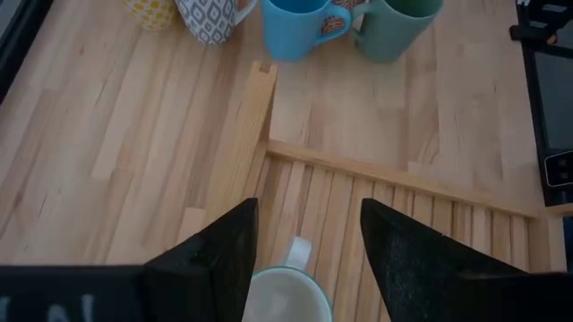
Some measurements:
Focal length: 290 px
Measure the spot at pixel (204, 259) to the spot at pixel (551, 160), straight line. In centimetres, please. A rough figure will do. Leave out the unit.
Answer: 51
Measure the spot at pixel (408, 220) to the spot at pixel (139, 159), straight line. In centimetres, please. A rough figure will do. Leave out the unit.
Answer: 35
Measure the spot at pixel (175, 241) to the spot at pixel (419, 227), straight line. In centimetres, please. A rough figure will do. Leave out the unit.
Answer: 31
What's farther from the viewpoint: the spot at pixel (175, 241) or the spot at pixel (419, 227)?
Answer: spot at pixel (175, 241)
Estimate depth: the spot at pixel (296, 118). In centimetres, please. A rough figure will do. Leave out the unit.
Answer: 40
Need to know how much deeper the spot at pixel (551, 160) is than the spot at pixel (204, 259). In centimetres, please. A rough figure will do. Leave out the unit.
Answer: 33
